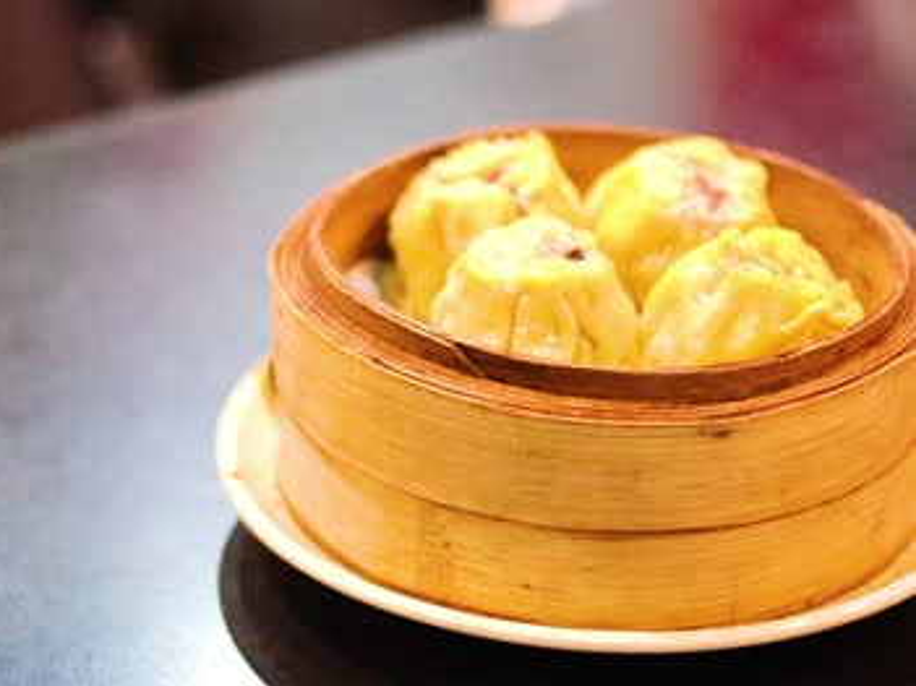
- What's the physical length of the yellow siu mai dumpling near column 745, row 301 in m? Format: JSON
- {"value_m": 0.05}
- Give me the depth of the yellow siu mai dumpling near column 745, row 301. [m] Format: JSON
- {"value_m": 0.53}
